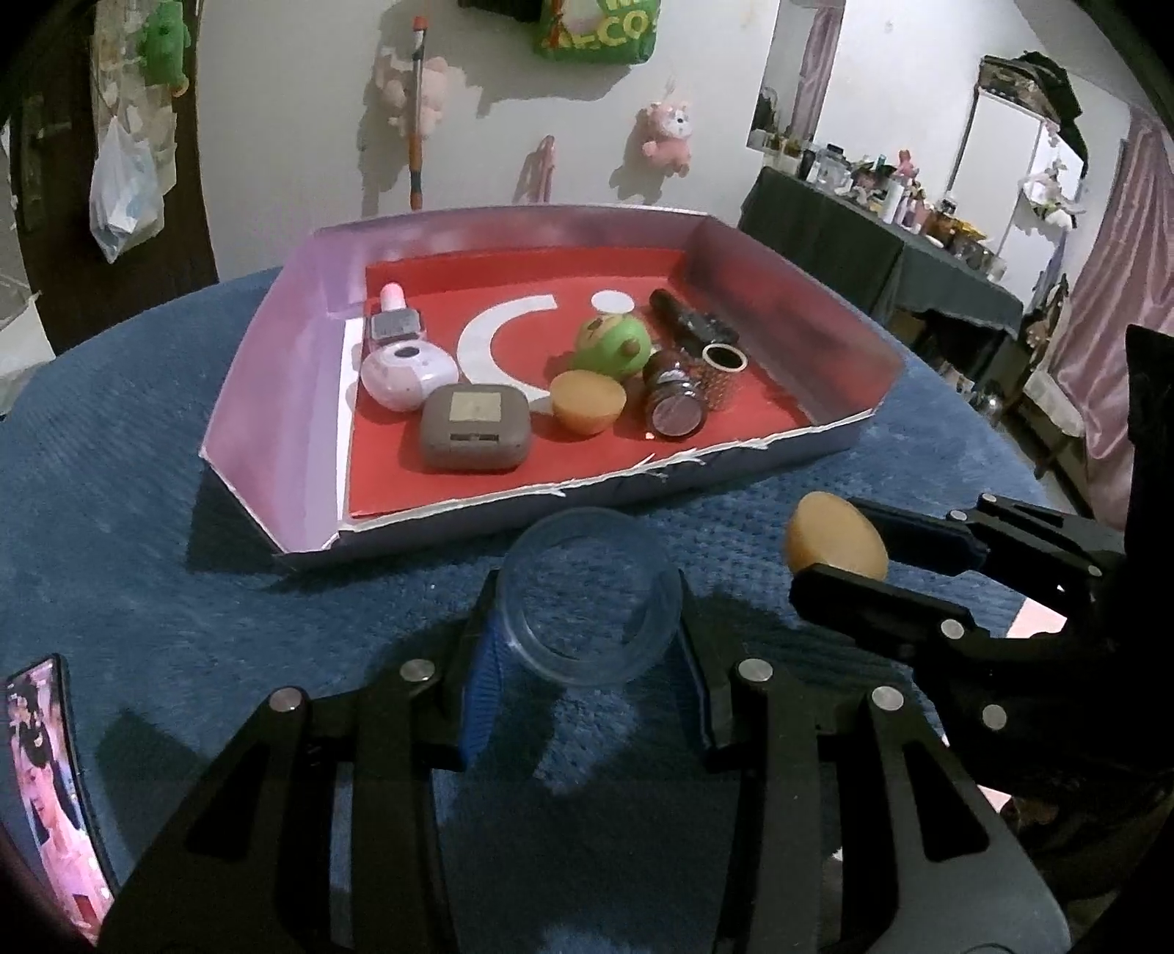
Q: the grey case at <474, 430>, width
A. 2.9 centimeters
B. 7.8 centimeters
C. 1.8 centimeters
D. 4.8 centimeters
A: D
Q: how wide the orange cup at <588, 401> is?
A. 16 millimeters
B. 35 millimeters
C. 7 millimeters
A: B
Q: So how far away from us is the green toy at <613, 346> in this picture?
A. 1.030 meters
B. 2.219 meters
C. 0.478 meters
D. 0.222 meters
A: D
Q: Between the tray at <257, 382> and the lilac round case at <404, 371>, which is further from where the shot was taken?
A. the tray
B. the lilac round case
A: B
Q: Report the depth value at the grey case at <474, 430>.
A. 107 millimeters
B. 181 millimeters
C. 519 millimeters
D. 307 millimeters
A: B
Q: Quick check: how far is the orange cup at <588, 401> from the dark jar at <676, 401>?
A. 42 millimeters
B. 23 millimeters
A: A
